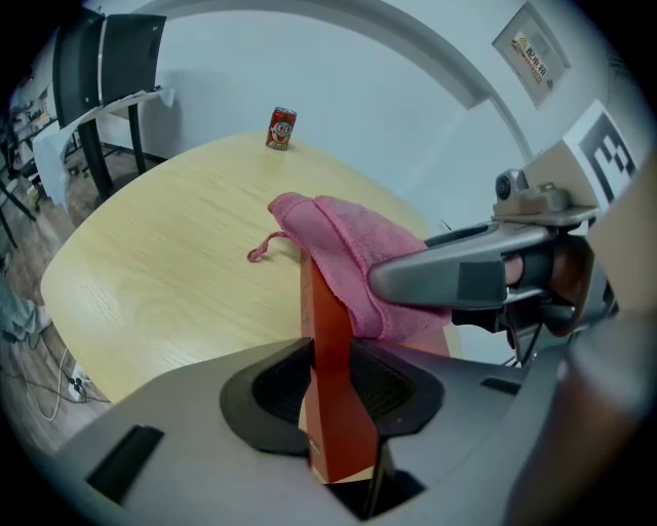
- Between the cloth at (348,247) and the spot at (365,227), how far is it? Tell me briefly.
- They're about 1.7 centimetres apart.
